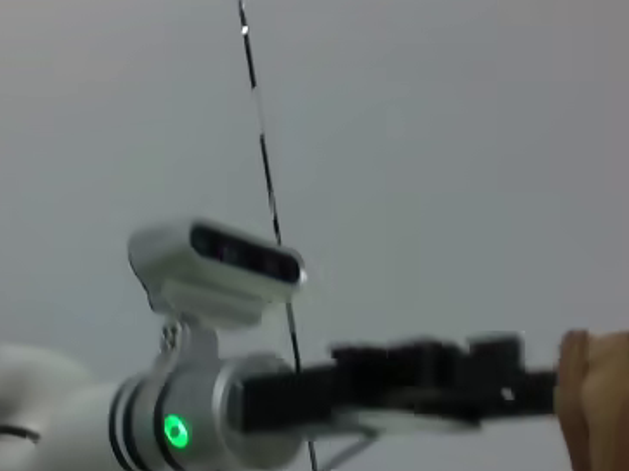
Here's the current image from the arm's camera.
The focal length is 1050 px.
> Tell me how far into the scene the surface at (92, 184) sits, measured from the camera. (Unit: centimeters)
It's roughly 82.3 cm from the lens.
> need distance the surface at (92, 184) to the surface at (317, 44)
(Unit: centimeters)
Somewhere around 20.9 cm.
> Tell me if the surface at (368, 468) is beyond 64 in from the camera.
no
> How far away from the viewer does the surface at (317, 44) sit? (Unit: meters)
Estimated at 0.835 m.
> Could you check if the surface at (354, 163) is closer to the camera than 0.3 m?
no
